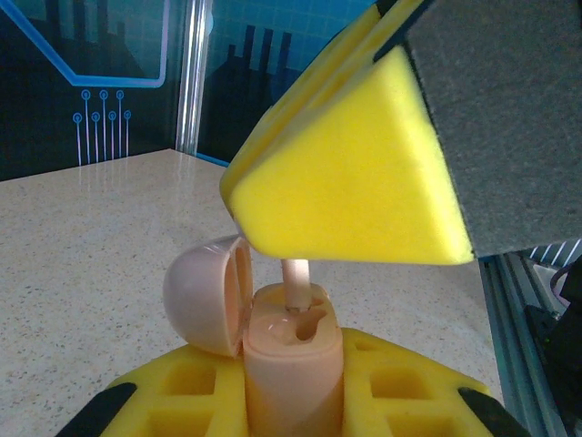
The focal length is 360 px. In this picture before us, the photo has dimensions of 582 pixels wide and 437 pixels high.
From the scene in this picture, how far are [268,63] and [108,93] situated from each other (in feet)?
1.07

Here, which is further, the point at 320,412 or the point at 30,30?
the point at 30,30

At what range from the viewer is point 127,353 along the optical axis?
0.29 meters

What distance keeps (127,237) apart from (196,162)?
0.37 m

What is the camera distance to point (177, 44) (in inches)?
30.28

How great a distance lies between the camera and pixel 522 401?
0.35 m

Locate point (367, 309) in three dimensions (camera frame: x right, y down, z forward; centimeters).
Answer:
(9.2, 10.8, 42.1)

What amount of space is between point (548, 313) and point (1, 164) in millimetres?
809

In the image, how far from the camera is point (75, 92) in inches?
23.36

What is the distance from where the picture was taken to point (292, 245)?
0.212 feet

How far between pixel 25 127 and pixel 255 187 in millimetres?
637

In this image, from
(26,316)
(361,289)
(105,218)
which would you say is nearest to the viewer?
(26,316)

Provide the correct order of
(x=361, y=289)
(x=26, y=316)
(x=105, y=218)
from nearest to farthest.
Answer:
1. (x=26, y=316)
2. (x=361, y=289)
3. (x=105, y=218)

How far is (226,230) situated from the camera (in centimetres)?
52.8

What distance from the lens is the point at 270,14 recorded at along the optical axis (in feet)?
2.38

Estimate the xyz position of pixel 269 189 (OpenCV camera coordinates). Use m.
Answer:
(-0.004, -0.005, 0.061)

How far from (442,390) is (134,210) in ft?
1.76

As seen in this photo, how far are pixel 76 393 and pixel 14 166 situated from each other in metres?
0.45

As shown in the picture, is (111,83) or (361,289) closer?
(361,289)

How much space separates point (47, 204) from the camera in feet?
1.62

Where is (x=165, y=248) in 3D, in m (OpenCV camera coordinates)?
(-0.161, 0.038, 0.453)

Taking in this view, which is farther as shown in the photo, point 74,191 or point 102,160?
point 102,160

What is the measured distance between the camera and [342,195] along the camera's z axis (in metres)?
0.06
